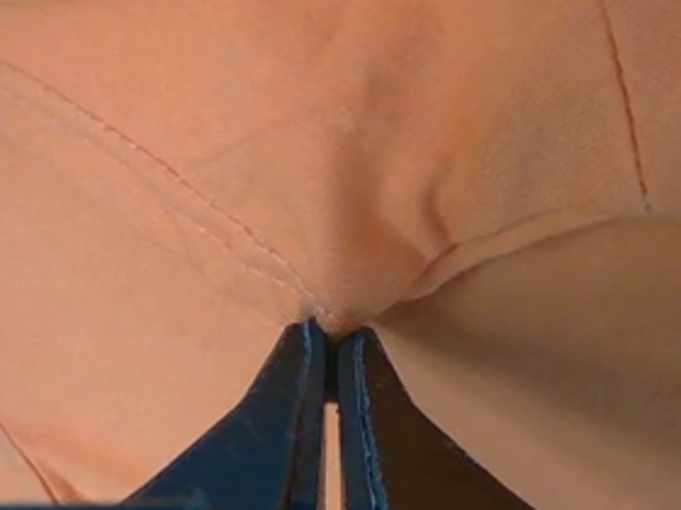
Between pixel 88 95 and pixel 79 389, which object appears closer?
pixel 88 95

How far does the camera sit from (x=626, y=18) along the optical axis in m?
0.107

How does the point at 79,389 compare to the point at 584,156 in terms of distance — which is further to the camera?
the point at 79,389

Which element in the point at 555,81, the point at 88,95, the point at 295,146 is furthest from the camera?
the point at 88,95

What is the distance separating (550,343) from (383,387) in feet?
0.114

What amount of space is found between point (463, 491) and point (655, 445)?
64 mm

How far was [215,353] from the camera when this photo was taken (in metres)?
0.187

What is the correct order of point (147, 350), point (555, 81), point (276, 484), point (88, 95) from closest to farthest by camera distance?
point (276, 484) < point (555, 81) < point (88, 95) < point (147, 350)

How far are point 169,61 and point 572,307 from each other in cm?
7.1

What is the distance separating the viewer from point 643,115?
112 mm

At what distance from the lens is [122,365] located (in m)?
0.206

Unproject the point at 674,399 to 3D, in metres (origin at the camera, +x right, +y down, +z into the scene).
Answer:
(0.046, 0.020, 0.132)

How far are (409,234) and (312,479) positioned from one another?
0.059 meters

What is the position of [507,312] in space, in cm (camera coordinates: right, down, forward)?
(2.4, 0.8, 13.9)

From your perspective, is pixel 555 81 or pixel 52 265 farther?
pixel 52 265

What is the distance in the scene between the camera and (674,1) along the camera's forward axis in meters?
0.103

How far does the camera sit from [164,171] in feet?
0.518

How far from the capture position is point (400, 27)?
4.89 inches

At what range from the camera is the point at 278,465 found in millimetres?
90

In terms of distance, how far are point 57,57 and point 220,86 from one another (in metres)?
0.035

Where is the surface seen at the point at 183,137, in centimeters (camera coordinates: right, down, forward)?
(-2.5, -1.9, 15.3)

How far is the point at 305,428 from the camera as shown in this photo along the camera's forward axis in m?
0.102

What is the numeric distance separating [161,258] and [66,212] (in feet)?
0.079
